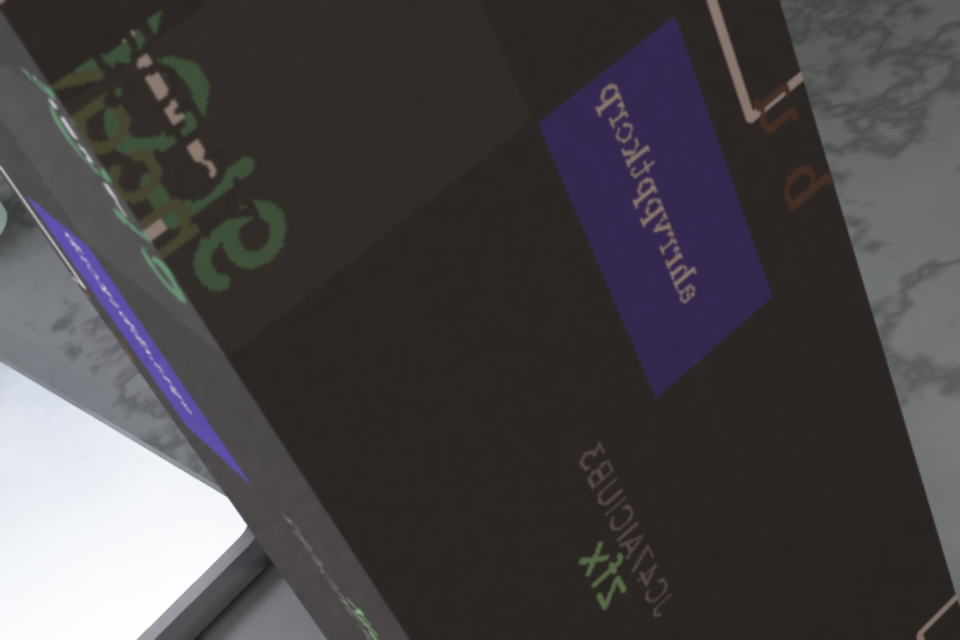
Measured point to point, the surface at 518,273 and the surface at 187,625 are 20.5 cm apart.
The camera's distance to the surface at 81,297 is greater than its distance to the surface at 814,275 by 28.2 cm.
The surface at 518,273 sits 17.5 cm from the camera.
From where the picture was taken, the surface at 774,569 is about 22.1 cm away.
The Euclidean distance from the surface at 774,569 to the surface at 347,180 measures 9.5 cm.
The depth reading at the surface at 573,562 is 19.7 cm.
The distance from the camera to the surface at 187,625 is 35.4 cm.
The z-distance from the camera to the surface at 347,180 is 15.8 cm.
